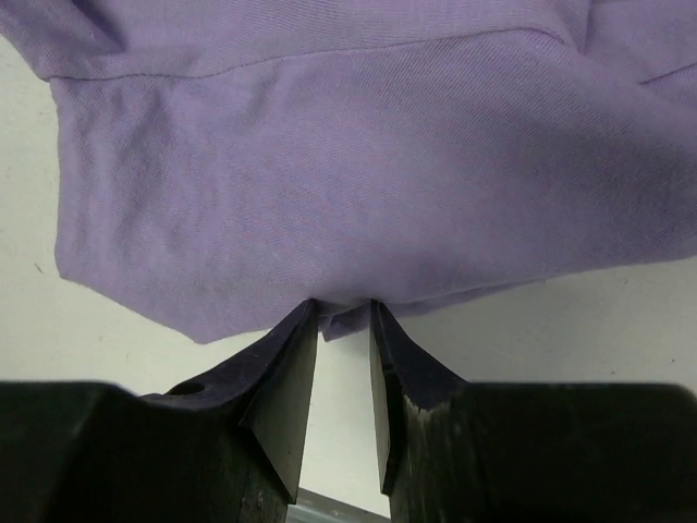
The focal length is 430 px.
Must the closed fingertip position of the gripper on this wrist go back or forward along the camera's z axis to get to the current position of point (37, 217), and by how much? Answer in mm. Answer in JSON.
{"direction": "forward", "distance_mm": 25}

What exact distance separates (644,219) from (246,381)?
0.11 m

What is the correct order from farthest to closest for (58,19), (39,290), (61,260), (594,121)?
1. (39,290)
2. (61,260)
3. (58,19)
4. (594,121)

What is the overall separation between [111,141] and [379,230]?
94mm

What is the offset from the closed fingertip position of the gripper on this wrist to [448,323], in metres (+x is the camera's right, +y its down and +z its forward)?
(0.038, 0.005, 0.007)

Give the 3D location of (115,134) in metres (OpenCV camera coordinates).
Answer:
(-0.081, -0.042, 0.142)

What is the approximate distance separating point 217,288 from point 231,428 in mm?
103

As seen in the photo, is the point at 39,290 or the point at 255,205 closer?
the point at 255,205

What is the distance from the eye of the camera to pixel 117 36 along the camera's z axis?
0.14 meters

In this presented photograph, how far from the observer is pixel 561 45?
101 mm

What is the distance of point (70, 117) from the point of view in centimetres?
14.0

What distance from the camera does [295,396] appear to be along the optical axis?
0.11 m

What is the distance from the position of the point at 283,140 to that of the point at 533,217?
0.258 feet

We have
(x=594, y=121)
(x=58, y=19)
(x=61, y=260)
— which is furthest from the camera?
(x=61, y=260)

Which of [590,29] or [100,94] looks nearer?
[590,29]

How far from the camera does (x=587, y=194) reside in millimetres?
118

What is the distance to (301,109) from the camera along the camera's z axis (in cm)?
12.8

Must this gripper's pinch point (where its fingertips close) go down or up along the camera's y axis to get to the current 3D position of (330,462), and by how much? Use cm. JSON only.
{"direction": "down", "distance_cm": 7.4}

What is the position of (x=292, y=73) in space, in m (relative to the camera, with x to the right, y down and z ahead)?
(-0.019, -0.054, 0.125)

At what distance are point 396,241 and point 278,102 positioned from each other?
0.183 ft

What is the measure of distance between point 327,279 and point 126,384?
0.13m

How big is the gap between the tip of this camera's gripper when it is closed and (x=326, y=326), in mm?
17

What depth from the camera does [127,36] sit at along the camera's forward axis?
0.14 meters

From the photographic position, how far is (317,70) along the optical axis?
0.12m

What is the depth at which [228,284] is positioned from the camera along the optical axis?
0.495ft

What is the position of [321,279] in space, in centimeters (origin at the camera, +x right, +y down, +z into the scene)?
(-1.2, 0.7, 14.2)

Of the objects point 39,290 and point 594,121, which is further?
point 39,290
